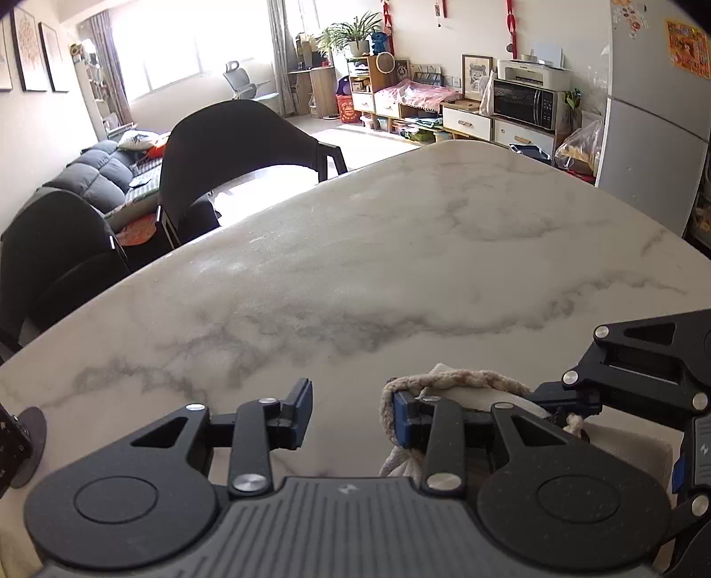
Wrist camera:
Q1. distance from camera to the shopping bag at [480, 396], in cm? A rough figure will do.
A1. 12 centimetres

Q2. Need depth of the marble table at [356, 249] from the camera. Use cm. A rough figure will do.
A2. 28 centimetres

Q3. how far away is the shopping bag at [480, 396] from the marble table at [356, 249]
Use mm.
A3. 186 millimetres

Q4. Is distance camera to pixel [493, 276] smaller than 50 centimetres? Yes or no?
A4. yes

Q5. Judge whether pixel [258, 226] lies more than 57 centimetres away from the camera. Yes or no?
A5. no

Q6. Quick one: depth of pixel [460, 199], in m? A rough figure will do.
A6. 0.32 metres

